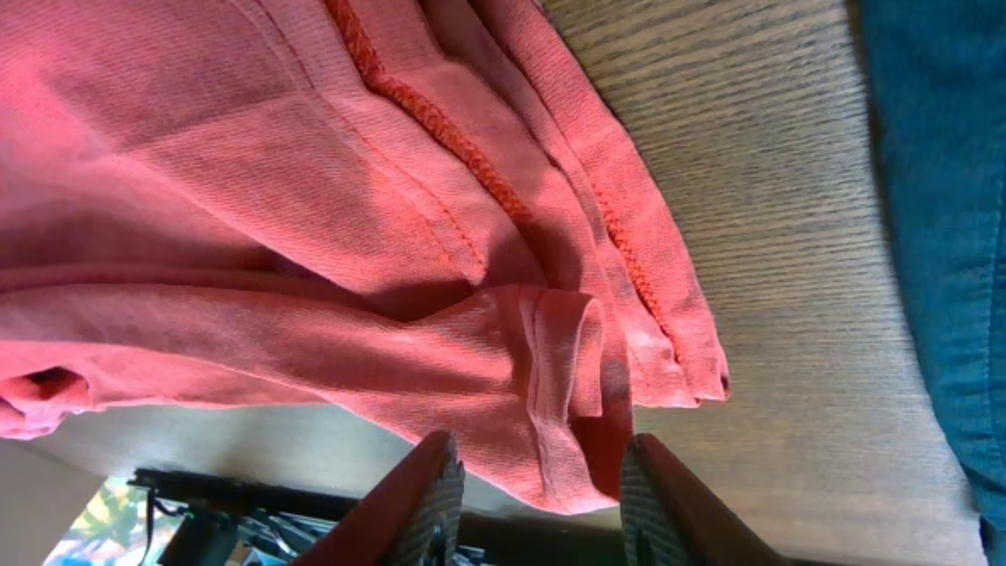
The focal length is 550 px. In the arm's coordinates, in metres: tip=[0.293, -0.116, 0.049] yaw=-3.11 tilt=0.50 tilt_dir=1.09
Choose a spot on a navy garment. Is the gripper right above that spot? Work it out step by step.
Navy garment: at (972, 16)
Going straight down, the gripper lands at: (573, 334)
Error right in the image ≈ 0.047 m
Error up in the image ≈ 0.060 m
Image right, in the arm's axes = (cos(yaw), sin(yaw)) = (cos(-3.11), sin(-3.11)) = (-1.000, -0.032)
Image up, in the arm's axes = (-sin(yaw), cos(yaw)) = (0.032, -1.000)
Move = error right · image right + error up · image up = 0.047 · (-1.000, -0.032) + 0.060 · (0.032, -1.000) = (-0.045, -0.062) m
New position = tip + move = (0.293, -0.116) + (-0.045, -0.062) = (0.248, -0.178) m
Length of the move = √((-0.045)² + (-0.062)²) = 0.077 m
Lined up (within 0.02 m)? 0.077 ≥ 0.02, so no
